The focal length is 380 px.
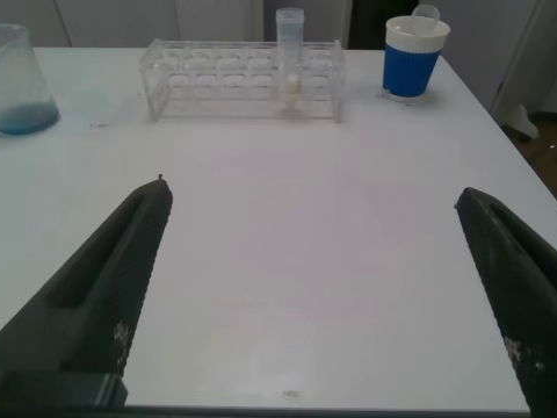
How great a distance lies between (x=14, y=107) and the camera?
0.43 m

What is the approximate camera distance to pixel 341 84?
45.4cm

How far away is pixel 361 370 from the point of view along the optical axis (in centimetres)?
24.5

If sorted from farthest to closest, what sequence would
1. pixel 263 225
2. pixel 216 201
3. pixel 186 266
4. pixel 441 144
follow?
1. pixel 441 144
2. pixel 216 201
3. pixel 263 225
4. pixel 186 266

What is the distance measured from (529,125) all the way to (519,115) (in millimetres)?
64

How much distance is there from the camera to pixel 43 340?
0.07 meters

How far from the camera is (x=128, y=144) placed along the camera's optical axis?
43.6 centimetres

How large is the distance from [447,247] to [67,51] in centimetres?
66.5

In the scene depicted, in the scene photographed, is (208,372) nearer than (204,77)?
Yes

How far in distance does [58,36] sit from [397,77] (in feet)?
4.34

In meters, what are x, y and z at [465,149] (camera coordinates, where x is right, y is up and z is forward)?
(0.215, 0.068, 0.427)

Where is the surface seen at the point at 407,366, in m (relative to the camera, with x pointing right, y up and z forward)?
(0.086, -0.104, 0.246)

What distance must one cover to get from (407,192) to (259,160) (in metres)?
0.16

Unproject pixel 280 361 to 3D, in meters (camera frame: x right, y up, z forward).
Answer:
(0.001, -0.102, 0.250)

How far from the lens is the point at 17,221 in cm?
34.6

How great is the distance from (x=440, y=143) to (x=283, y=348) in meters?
0.31

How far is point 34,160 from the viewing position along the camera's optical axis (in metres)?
0.41

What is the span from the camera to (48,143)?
1.444 feet

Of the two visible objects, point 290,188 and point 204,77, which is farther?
point 204,77

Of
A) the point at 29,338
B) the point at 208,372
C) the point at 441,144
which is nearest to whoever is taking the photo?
the point at 29,338

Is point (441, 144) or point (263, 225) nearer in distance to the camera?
point (263, 225)

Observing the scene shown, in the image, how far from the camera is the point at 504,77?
4.826 feet

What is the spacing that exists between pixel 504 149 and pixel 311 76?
241 mm
